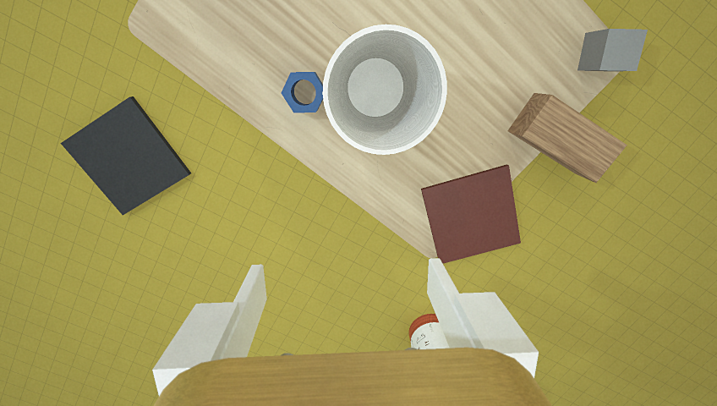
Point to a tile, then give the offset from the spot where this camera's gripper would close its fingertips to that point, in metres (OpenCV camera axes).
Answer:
(472, 214), offset (0.116, -0.027, 0.169)

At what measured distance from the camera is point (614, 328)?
1.325 ft

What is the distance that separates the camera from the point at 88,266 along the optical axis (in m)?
0.366

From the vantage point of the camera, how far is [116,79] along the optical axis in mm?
306

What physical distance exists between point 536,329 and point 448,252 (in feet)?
0.488

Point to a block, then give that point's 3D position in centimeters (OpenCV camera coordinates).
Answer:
(566, 136), at (17.2, -5.5, 29.5)

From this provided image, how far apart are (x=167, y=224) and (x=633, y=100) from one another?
44.8 cm

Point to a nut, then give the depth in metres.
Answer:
(291, 95), 0.295 metres

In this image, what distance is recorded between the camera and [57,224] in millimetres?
349

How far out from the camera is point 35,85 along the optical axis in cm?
30.7

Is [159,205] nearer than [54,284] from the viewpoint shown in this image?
Yes

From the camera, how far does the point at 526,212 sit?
0.354m

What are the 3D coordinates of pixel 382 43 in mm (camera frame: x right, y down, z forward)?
(16, -109, 245)

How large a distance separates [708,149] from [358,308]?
37.1cm

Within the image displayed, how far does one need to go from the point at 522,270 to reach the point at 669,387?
10.34 inches

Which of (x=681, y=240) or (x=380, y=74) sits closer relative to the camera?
(x=380, y=74)

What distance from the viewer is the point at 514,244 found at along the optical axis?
14.13 inches

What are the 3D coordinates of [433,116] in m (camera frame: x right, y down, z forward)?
(0.048, -0.056, 0.230)

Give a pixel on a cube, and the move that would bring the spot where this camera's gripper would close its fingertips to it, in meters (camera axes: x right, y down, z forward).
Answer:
(612, 50), offset (0.202, -0.156, 0.098)

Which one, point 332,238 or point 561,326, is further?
point 561,326

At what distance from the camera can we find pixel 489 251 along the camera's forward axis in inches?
14.49

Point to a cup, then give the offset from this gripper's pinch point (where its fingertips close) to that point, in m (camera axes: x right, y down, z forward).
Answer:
[385,89], offset (0.028, -0.136, 0.129)
